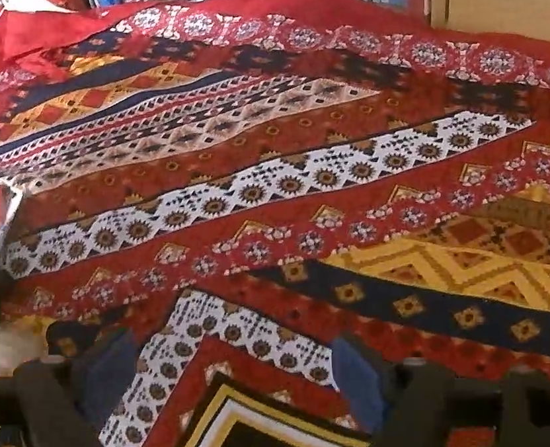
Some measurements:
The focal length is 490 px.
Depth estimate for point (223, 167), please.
12.6 inches

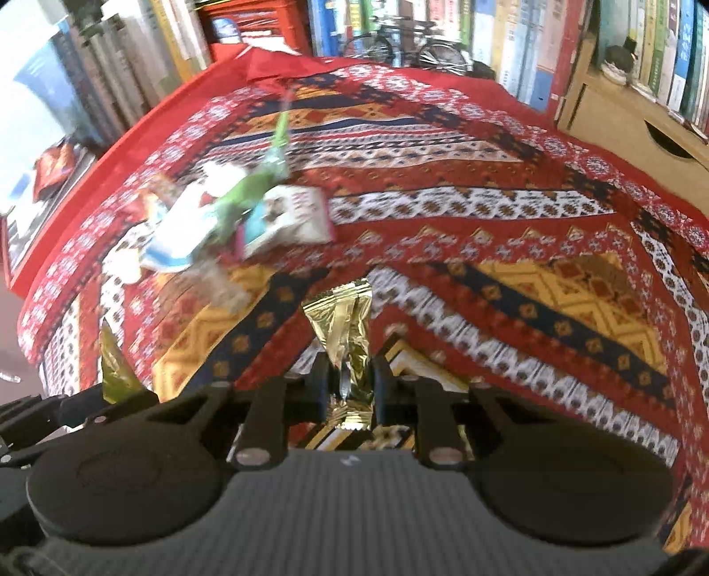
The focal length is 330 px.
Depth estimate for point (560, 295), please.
8.7 inches

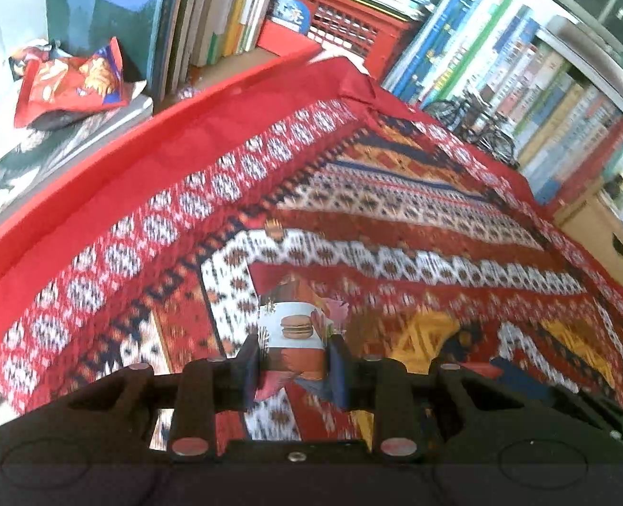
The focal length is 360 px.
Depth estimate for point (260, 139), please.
13.5 inches

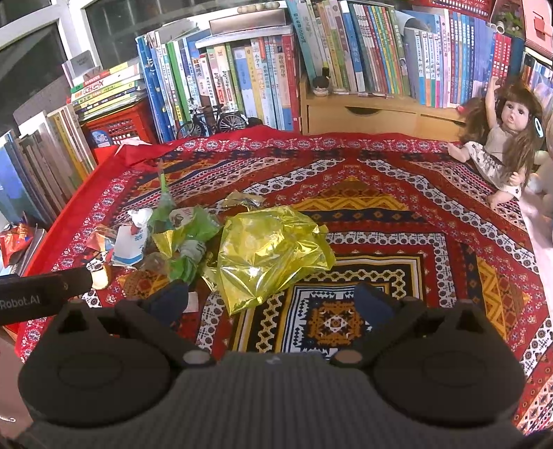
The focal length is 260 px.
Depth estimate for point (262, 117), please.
22.8 inches

